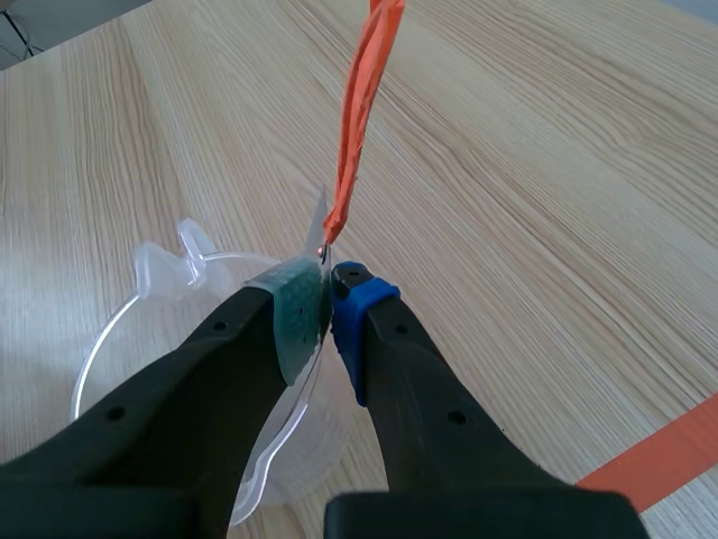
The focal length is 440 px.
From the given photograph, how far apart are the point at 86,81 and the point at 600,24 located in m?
0.51

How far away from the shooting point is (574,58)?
33.4cm

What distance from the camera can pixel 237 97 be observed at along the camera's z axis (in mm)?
398

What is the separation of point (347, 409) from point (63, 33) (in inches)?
64.86

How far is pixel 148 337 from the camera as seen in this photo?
0.592 feet

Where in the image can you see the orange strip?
[357,124]

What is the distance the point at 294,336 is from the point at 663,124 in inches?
11.61

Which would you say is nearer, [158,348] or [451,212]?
[158,348]

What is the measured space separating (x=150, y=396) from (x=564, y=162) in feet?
0.93

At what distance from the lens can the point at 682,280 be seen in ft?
0.74

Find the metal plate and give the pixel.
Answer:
[316, 230]

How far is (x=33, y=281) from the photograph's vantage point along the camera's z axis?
0.32m

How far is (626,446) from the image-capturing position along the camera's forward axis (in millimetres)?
190

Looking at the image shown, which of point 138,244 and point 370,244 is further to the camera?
point 138,244

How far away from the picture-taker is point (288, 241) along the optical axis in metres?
0.29

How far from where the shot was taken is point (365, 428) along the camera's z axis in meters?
0.22

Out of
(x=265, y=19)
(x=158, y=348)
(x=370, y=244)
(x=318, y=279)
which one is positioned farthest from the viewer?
(x=265, y=19)

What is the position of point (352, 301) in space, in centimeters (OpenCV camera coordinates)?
(-0.3, 0.8, 10.0)

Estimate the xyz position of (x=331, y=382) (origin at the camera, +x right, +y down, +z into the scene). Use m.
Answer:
(-0.018, 0.061, 0.232)
